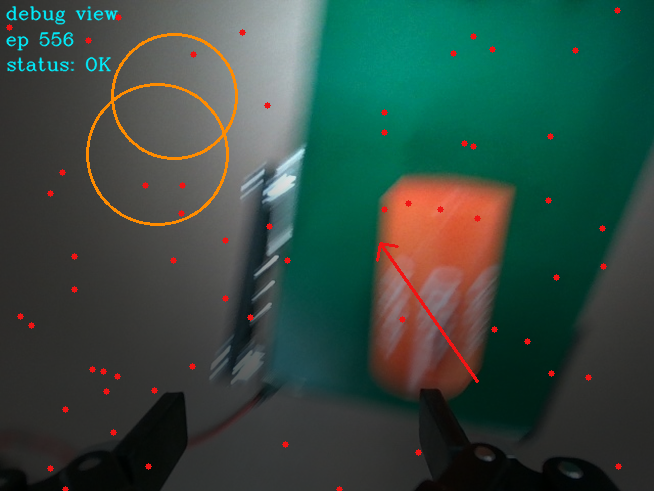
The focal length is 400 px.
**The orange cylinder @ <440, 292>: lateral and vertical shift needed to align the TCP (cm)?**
5.8 right, 4.3 up

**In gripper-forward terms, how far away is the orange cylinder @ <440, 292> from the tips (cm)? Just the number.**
1.0

